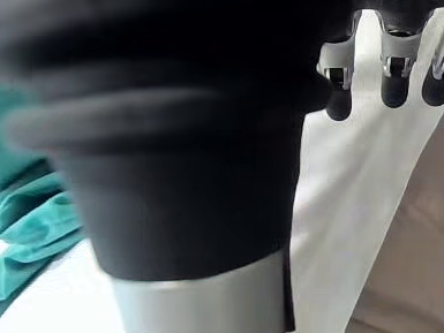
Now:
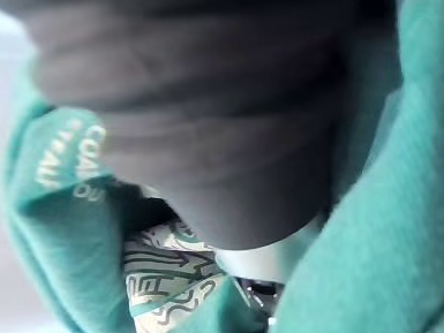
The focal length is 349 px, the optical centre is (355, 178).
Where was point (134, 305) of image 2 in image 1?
out of view
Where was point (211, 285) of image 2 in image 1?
out of view
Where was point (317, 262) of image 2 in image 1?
out of view
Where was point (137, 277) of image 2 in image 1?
out of view
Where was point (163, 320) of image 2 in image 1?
out of view
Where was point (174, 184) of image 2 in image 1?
out of view
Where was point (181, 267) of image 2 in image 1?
out of view
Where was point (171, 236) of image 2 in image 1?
out of view
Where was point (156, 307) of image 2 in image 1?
out of view
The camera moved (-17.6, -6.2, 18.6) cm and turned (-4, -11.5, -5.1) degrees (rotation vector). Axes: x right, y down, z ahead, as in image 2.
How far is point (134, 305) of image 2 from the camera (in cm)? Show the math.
Match in image 1: out of view, so can't triangulate
Depth ~ 10.0 cm
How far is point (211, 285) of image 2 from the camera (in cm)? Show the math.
Match in image 1: out of view, so can't triangulate
Depth ~ 9.8 cm
